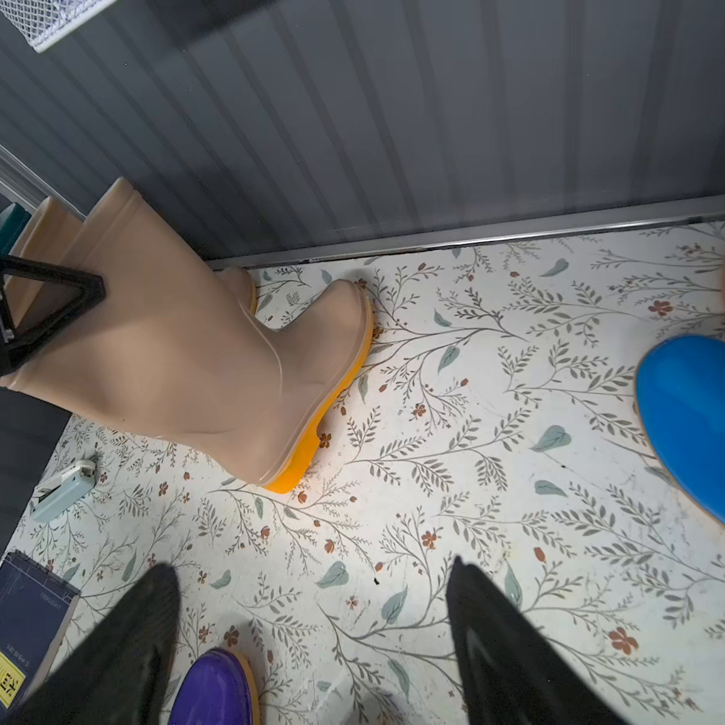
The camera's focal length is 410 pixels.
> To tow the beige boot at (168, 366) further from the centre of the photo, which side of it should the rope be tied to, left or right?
left
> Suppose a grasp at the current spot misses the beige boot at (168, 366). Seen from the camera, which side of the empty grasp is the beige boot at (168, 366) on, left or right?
left
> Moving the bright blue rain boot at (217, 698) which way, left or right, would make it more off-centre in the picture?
left
